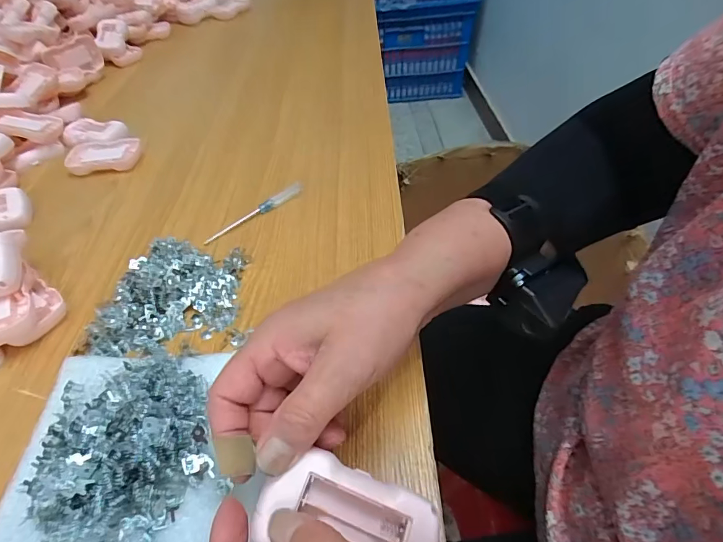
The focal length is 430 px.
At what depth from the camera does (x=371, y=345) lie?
208 mm

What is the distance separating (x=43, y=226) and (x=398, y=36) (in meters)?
1.78

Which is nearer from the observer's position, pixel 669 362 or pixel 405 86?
pixel 669 362

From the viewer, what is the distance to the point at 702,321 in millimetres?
228

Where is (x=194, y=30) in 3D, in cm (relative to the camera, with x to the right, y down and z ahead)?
(-36.9, -52.7, 90.1)

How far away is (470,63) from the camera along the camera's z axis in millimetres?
2033

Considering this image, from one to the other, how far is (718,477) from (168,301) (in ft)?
1.19

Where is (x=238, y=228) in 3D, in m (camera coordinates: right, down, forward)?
(-0.128, -0.044, 0.429)

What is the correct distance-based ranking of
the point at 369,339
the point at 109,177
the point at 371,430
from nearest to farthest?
the point at 369,339, the point at 371,430, the point at 109,177

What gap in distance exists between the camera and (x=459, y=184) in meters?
1.09

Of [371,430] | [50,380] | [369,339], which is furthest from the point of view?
[50,380]

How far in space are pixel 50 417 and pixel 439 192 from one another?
0.96 meters

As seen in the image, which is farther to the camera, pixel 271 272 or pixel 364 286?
pixel 271 272

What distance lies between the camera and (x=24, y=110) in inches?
21.36

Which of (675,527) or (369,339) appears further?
(675,527)

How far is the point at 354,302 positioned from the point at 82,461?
19.0cm

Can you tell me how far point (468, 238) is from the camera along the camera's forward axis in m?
0.26

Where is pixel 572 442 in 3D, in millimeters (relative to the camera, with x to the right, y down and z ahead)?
(149, 123, 323)

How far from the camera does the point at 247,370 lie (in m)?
0.21

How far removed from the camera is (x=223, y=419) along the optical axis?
0.706ft

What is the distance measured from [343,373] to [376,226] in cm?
24.5

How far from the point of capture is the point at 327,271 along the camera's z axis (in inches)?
15.16

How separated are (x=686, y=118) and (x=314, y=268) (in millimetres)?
274
